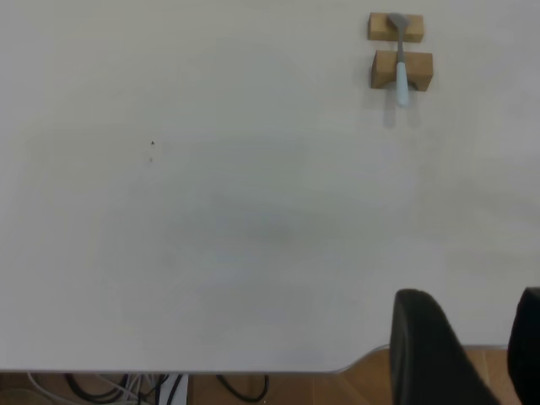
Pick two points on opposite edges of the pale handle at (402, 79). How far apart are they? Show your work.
True span ≈ 4.6 cm
Opposite edges: (402, 62), (402, 106)
Apparent span = 106 - 62 = 44 px
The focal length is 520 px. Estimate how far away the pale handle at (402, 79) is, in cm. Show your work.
Distance = focal length · true span / apparent span = 520 · 4.6 / 44 = 54.4 cm
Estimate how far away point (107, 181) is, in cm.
52.7
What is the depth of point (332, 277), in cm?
48.4
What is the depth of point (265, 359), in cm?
45.2
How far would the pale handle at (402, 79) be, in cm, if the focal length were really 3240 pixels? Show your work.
Distance = focal length · true span / apparent span = 3240 · 4.6 / 44 = 338.7 cm
